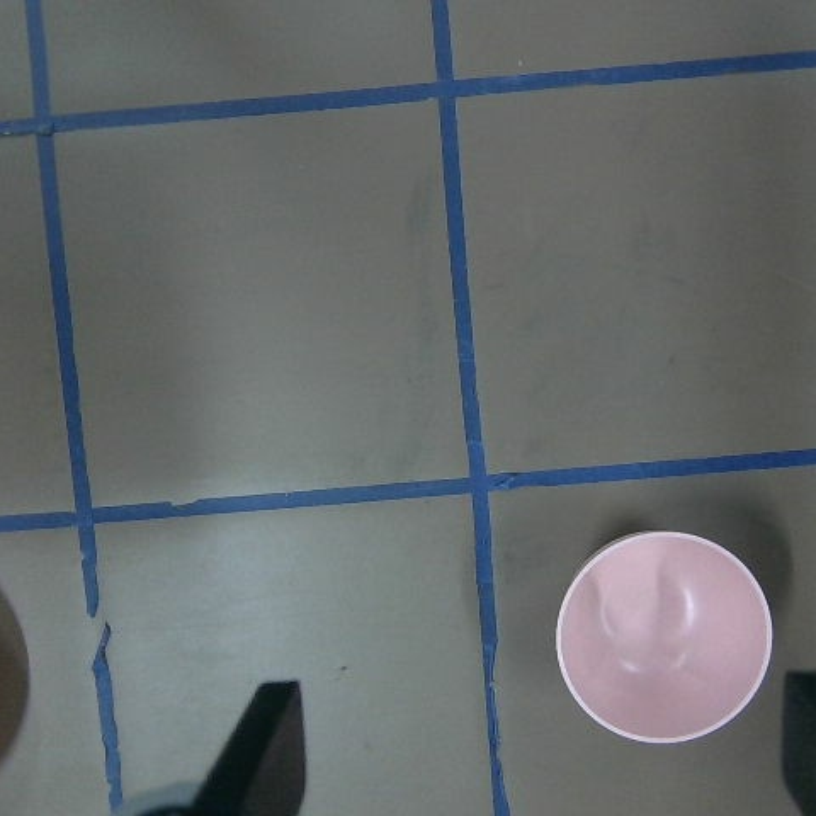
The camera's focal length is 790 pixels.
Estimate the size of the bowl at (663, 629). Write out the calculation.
Real size ≈ 11.8 cm
Opposite edges: (556, 637), (770, 637)
Size in the image = 770 - 556 = 214 px
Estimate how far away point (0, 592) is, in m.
0.489
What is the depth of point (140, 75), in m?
0.469
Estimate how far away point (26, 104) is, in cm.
47.0
